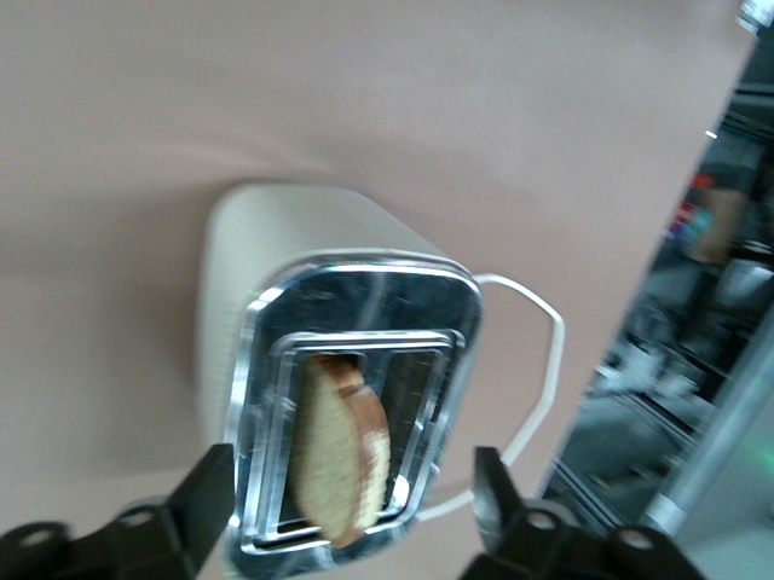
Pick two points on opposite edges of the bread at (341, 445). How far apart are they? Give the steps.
Physical span ~ 10.7 cm
Edges: (327, 539), (355, 358)
Span in pixels = sqrt((355 - 327)**2 + (539 - 358)**2) = 183 px
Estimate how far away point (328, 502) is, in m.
0.267
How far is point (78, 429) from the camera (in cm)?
40.2
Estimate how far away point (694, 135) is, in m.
0.561
